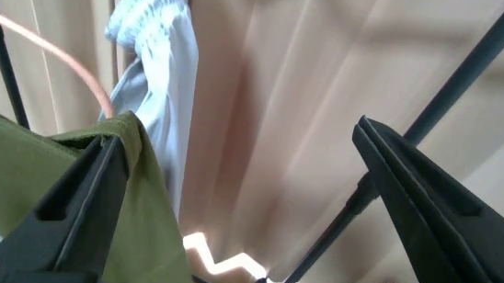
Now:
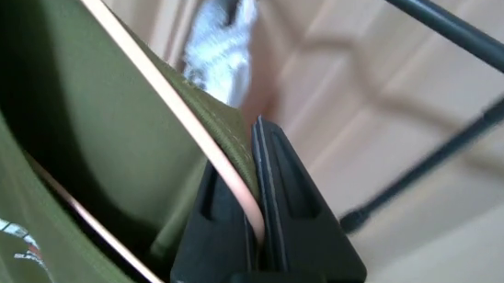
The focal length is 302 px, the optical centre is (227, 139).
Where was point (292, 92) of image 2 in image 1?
[265, 55]
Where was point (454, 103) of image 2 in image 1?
[456, 10]
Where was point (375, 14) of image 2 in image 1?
out of view
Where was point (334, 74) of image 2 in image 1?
[306, 20]
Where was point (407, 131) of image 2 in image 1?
[407, 62]
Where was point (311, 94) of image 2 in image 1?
[286, 51]
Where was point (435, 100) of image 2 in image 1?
[432, 14]
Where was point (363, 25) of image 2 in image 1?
out of view
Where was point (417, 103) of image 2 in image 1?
[410, 24]
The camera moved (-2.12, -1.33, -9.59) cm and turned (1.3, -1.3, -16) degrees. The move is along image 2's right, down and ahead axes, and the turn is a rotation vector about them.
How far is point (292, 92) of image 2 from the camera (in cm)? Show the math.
In image 1: (265, 55)
Lens distortion: small
Without the rotation = (265, 55) rotated by (-1.3, 1.3, 16) degrees = (292, 77)
Disparity in y = 77 - 92 = -15 px
Pixels from centre = 77 - 139 = -62 px
Depth = (focal length · move down - pixels from centre · move ahead) / disparity = (302 · (-1.33) - (-62) · (-9.59)) / (-15) = (-401.66 - 594.58) / (-15) = -996.24 / (-15) = 66.4 cm
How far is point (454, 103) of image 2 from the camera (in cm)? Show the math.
In image 1: (456, 10)
Lens distortion: small
Without the rotation = (456, 10) rotated by (-1.3, 1.3, 16) degrees = (492, 85)
Disparity in x = 492 - 454 = 38 px
Pixels from centre = 492 - 227 = 265 px
Depth = (focal length · move right - pixels from centre · move ahead) / disparity = (302 · (-2.12) - 265 · (-9.59)) / 38 = (-640.24 - (-2541.35)) / 38 = 1901.11 / 38 = 50.0 cm
